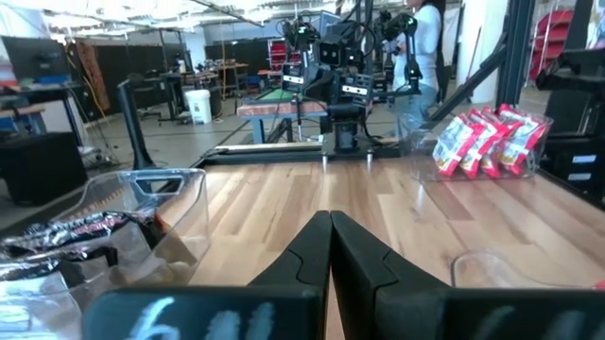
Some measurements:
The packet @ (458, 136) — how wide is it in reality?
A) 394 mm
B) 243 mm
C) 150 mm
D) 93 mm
D
